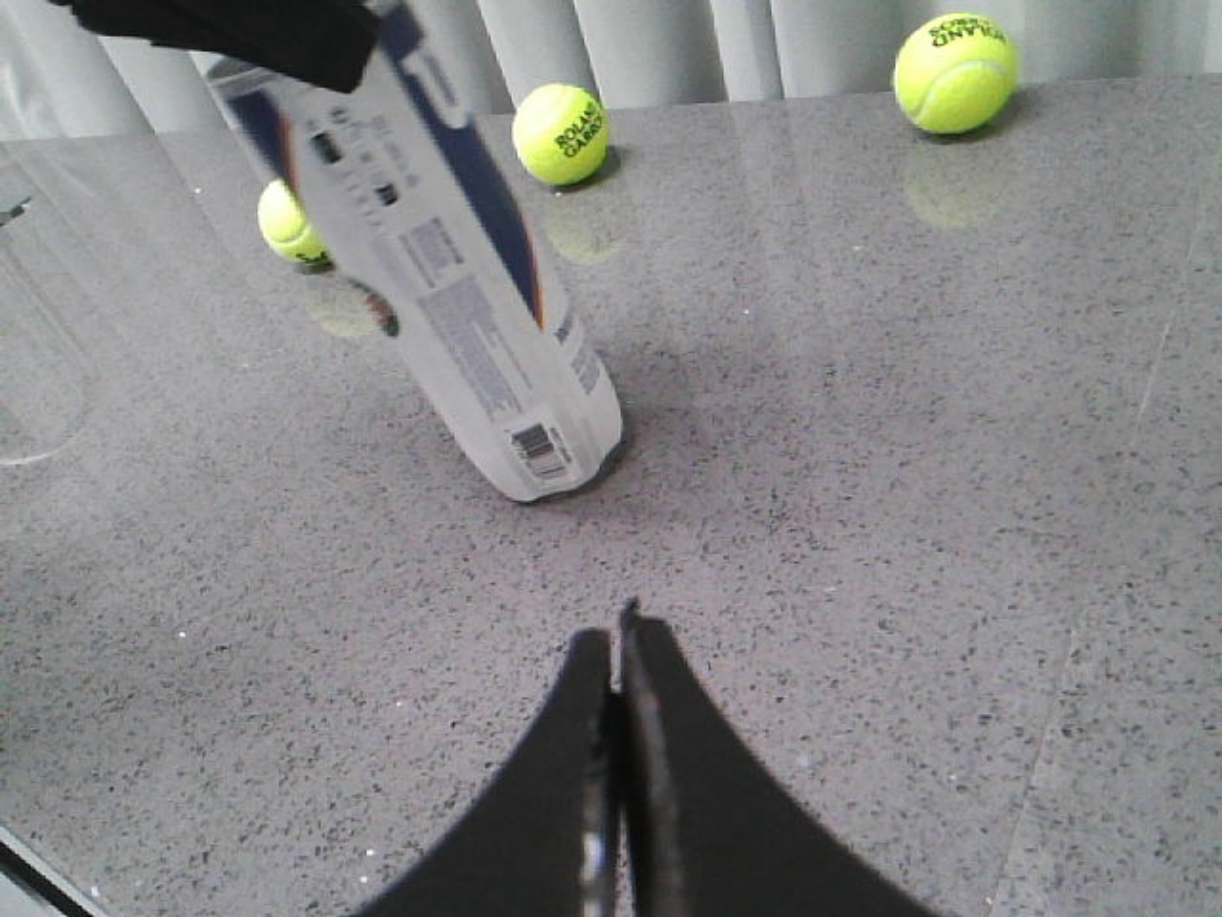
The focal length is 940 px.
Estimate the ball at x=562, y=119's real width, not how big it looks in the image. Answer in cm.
Best guess: 6.7 cm.
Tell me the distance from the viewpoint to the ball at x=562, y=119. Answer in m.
Somewhere near 0.640 m.
